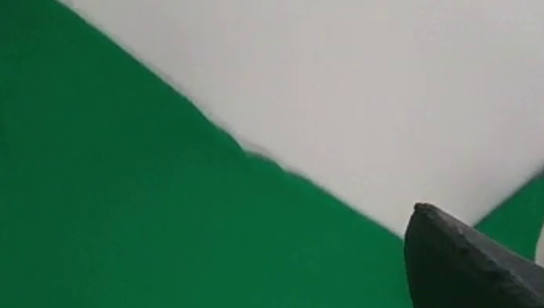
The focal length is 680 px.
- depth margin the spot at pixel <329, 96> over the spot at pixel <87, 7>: 10 centimetres
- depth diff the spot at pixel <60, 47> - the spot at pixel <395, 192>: -17 centimetres
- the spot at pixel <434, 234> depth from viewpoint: 13 centimetres
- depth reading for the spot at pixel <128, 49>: 26 centimetres
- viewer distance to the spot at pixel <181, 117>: 29 centimetres
